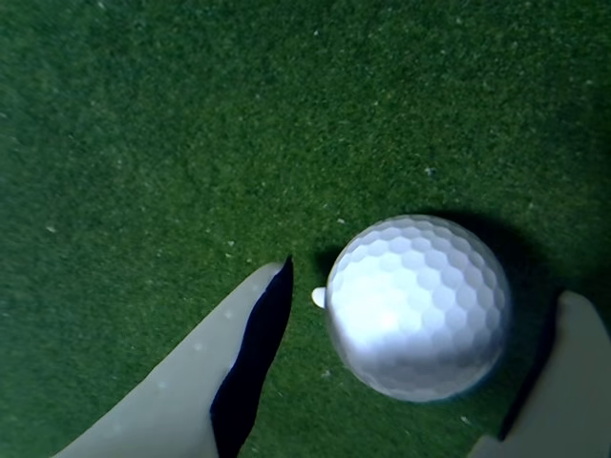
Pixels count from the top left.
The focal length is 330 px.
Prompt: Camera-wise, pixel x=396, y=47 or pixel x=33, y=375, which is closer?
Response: pixel x=396, y=47

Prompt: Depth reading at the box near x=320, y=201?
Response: The camera can't see the box from here.

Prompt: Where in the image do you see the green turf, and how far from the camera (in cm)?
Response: x=191, y=144, 10.1 centimeters

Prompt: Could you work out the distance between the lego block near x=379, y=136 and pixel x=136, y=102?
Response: I can't spot any lego block.

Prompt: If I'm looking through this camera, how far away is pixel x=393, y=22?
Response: approx. 8.7 centimeters

